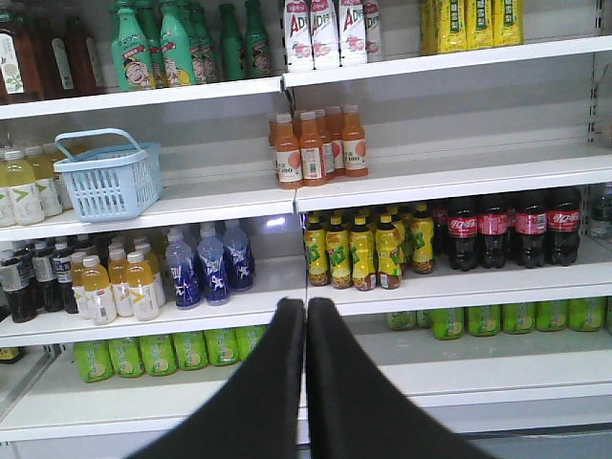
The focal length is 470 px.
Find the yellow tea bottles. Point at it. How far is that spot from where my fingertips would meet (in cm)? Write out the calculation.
Where the fingertips would meet: pixel (303, 334), depth ≈ 12.0 cm
Yellow tea bottles: pixel (363, 251), depth ≈ 125.0 cm
Forward = object depth - fingertip depth = 125.0 - 12.0 = 113.0 cm
Right of the fingertips ≈ 16.2 cm
Down from the fingertips ≈ 6.5 cm
Straight-line distance = sqrt(forward^2 + right^2 + down^2) = sqrt(113.0^2 + 16.2^2 + 6.5^2) = 114.3 cm
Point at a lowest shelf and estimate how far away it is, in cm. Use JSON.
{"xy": [458, 365], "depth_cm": 132.8}
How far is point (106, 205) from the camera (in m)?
1.004
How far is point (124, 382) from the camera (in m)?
1.242
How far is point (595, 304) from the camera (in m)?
1.361
